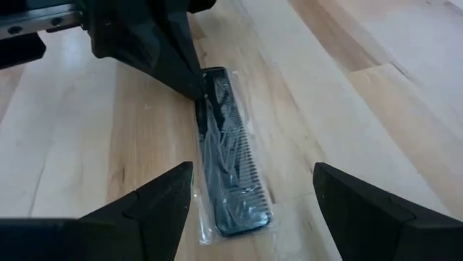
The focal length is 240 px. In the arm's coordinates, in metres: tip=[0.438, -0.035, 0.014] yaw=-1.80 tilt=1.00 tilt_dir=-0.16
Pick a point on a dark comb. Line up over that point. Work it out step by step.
Dark comb: pixel (235, 189)
Spot straight below the gripper: (255, 193)
Error right in the picture: about -0.012 m
Error up in the picture: about 0.002 m
Picture right, in the arm's axes = (cos(yaw), sin(yaw)) = (cos(-1.80), sin(-1.80)) = (-0.227, -0.974)
Picture up, in the arm's axes = (-sin(yaw), cos(yaw)) = (0.974, -0.227)
Move = error right * picture right + error up * picture up = -0.012 * (-0.227, -0.974) + 0.002 * (0.974, -0.227) = (0.005, 0.011) m
Goal = tip + move = (0.438, -0.035) + (0.005, 0.011) = (0.443, -0.024) m
Length of the move = sqrt(0.005^2 + 0.011^2) = 0.012 m
Lined up before moving (within 0.02 m)? 0.012 < 0.02, so yes
